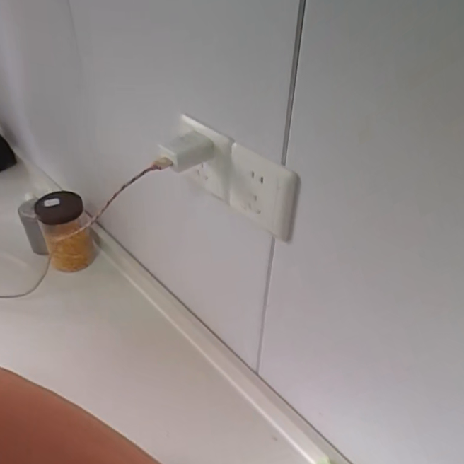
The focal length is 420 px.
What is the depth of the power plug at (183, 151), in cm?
45.3
